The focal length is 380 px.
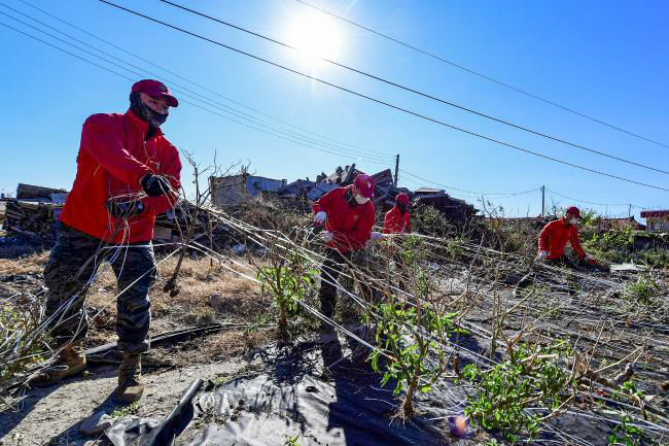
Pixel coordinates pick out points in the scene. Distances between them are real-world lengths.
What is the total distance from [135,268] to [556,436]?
8.27 ft

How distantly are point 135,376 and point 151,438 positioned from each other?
2.16ft

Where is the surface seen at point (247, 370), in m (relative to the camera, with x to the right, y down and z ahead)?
(-0.60, 1.02, 2.63)

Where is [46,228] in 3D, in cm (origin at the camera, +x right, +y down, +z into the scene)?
(-604, 11, 800)

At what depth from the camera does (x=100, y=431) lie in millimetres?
1854

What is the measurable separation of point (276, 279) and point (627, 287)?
4.04 metres

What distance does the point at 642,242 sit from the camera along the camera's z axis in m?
11.2

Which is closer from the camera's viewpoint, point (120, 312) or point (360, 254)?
point (120, 312)

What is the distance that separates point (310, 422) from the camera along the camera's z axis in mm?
2016

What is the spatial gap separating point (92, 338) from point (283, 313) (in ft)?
5.44

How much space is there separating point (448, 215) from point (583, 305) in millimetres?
7733

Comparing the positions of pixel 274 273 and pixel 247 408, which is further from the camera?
pixel 274 273

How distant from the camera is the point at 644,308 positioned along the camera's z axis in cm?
371

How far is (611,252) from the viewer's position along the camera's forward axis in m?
8.74

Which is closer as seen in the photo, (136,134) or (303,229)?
(136,134)

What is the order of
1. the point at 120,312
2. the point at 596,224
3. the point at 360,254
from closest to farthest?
the point at 120,312, the point at 360,254, the point at 596,224

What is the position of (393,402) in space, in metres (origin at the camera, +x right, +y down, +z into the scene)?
(0.35, 1.07, 2.28)

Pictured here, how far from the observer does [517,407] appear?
4.98ft

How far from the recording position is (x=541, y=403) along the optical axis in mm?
1544

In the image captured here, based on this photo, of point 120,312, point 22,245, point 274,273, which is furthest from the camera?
point 22,245

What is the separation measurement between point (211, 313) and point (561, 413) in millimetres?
3387

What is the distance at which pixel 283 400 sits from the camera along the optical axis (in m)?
2.20

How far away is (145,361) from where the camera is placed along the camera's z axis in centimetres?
284
